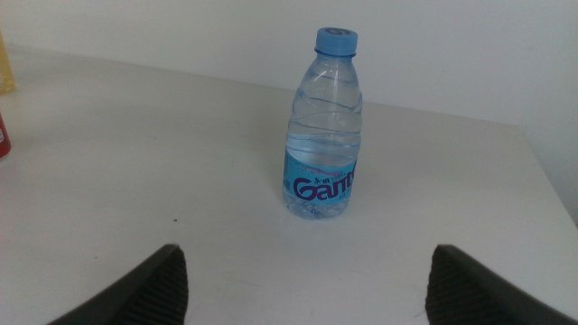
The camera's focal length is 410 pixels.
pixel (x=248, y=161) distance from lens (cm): 45.1
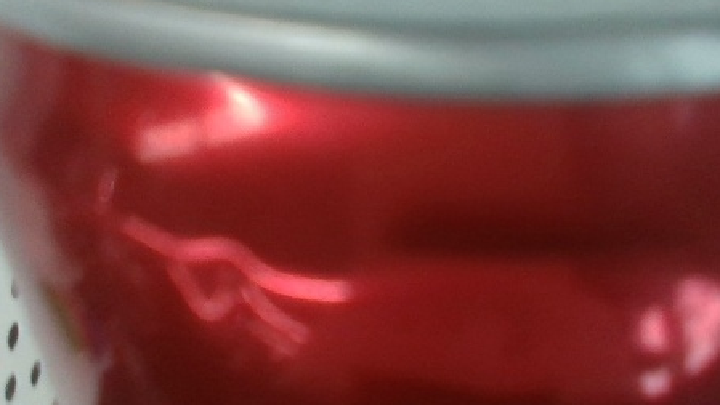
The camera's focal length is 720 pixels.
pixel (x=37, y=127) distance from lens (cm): 25.3
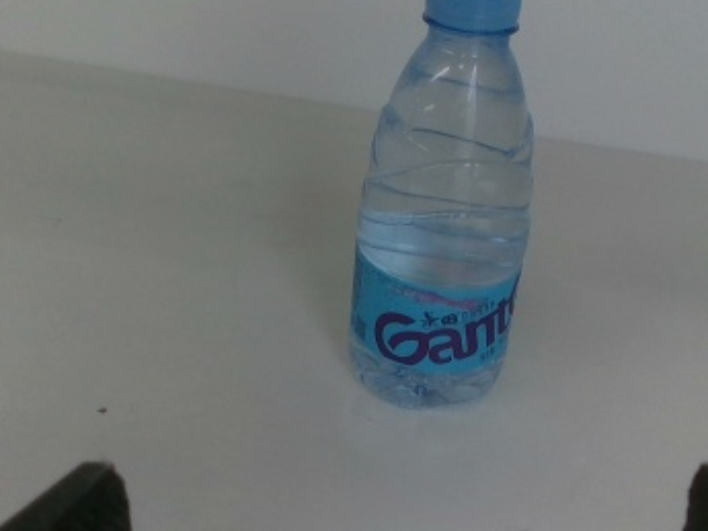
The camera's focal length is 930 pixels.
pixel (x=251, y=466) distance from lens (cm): 33.0
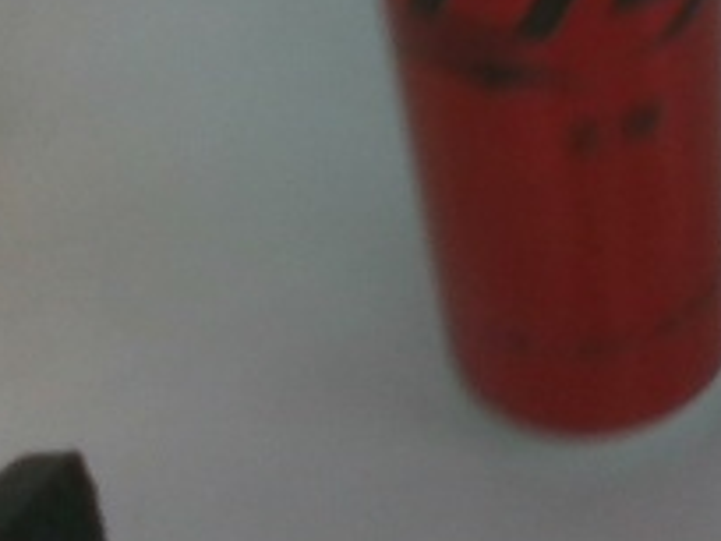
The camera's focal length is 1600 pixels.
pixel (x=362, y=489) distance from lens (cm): 29.7
